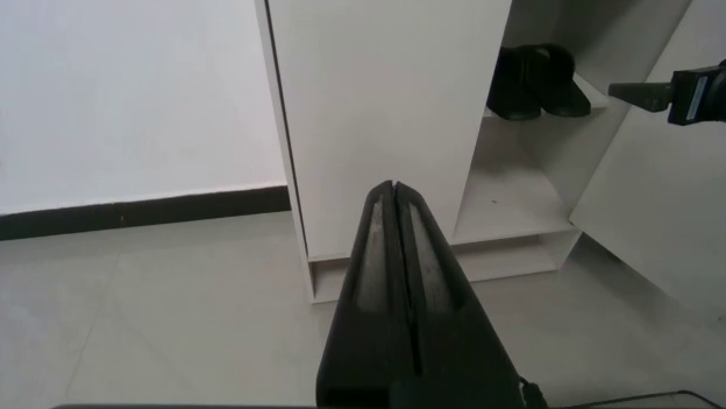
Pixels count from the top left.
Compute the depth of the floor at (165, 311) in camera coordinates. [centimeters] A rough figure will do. 54
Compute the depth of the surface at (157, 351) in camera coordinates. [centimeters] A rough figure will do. 51
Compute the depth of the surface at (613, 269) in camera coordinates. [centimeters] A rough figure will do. 59
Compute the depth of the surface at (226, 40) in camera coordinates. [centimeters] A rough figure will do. 48
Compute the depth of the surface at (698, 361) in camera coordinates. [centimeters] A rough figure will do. 50
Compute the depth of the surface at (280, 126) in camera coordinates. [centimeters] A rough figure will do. 34
